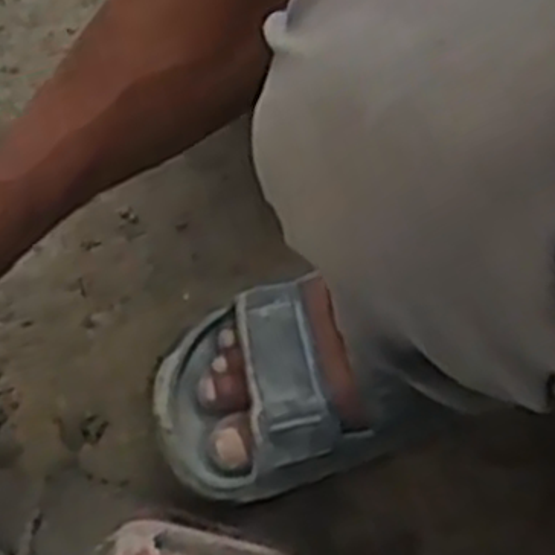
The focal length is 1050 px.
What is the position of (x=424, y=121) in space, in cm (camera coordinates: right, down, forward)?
(3.3, -3.6, 24.1)

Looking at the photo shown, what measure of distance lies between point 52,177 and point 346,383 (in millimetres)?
204

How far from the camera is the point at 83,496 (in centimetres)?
56.3

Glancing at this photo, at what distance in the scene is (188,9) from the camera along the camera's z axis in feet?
1.432

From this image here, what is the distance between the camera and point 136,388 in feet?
2.041

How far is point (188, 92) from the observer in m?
0.454

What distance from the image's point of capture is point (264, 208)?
27.50 inches

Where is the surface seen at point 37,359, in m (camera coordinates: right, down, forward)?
(-0.142, 0.048, 0.618)

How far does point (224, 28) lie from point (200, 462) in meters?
0.249

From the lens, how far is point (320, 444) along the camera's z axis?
0.581 meters

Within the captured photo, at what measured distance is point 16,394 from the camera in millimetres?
608

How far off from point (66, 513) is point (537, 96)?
1.295 ft

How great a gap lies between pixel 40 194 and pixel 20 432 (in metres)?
0.188

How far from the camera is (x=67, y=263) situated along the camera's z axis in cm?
64.9

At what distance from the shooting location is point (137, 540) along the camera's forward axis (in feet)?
1.676

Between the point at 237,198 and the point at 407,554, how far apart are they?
241 mm

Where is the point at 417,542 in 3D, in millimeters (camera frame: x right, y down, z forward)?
(75, 144, 616)

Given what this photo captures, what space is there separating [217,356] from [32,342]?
0.110m
